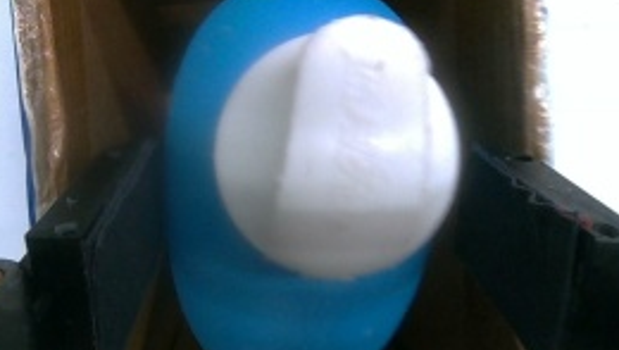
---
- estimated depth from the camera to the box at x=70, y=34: 4 inches
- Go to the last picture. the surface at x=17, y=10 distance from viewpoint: 3 inches
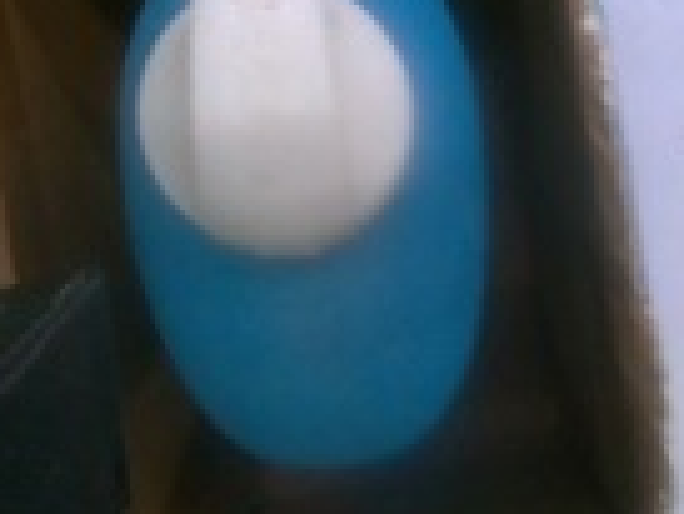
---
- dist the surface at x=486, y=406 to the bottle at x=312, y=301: 7 inches
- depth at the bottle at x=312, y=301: 6 inches
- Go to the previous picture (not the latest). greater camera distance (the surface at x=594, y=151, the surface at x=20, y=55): the surface at x=594, y=151
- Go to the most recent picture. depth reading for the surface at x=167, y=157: 5 inches
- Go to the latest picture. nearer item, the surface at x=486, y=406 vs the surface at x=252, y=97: the surface at x=252, y=97
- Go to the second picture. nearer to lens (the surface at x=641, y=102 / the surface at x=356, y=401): the surface at x=356, y=401
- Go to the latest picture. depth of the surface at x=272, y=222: 5 inches
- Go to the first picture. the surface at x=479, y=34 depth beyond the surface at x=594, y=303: 2 inches
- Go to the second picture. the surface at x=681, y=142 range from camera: 12 inches
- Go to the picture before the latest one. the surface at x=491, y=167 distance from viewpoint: 3 inches
